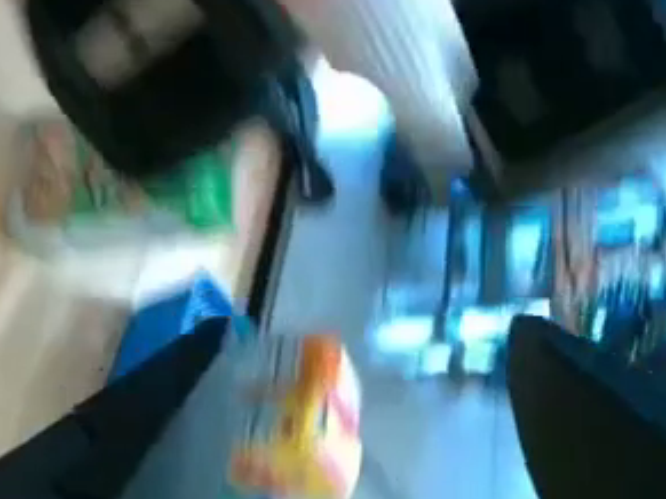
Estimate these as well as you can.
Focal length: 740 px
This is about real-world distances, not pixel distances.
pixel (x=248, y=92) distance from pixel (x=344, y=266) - 3022 millimeters
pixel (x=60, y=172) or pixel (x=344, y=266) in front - pixel (x=60, y=172)
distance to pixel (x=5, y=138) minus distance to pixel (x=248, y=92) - 252 millimeters
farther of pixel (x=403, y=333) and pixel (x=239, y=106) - pixel (x=403, y=333)
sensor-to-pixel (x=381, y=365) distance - 3439 millimeters
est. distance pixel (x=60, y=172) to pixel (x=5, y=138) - 44 millimeters
